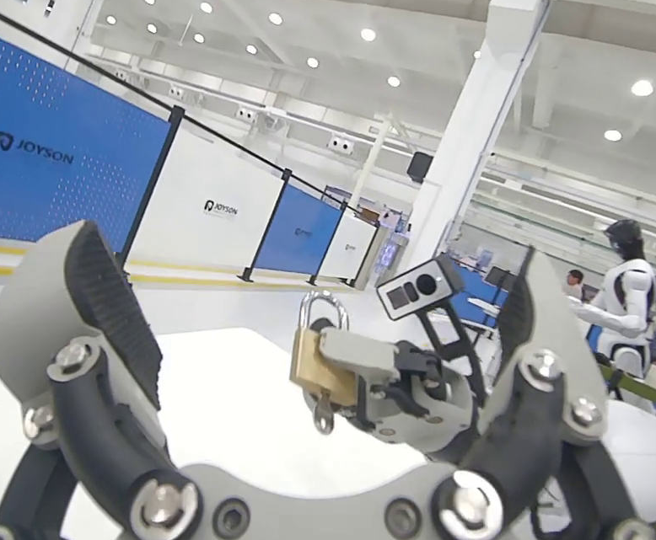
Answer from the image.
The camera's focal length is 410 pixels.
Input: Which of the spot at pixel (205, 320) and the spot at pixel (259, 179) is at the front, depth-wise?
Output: The spot at pixel (205, 320).
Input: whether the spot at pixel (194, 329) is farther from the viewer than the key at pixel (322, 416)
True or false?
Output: True.
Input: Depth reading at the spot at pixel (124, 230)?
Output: 2.61 m.
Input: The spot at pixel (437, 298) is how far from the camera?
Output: 0.34 m.
